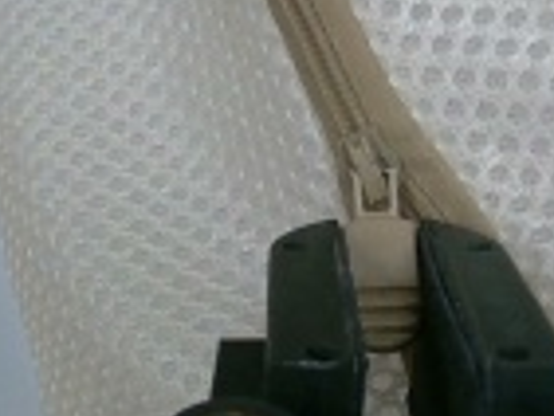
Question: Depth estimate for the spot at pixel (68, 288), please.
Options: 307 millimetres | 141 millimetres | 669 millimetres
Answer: 141 millimetres

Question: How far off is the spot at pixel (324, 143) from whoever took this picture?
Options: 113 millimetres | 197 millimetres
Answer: 113 millimetres

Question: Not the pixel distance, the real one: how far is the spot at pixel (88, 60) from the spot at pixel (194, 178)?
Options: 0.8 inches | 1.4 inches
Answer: 1.4 inches

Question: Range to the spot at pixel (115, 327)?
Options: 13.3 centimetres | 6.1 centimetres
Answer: 13.3 centimetres

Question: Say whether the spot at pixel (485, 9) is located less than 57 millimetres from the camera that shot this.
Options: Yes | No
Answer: No

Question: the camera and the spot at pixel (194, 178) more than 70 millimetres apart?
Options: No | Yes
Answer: Yes

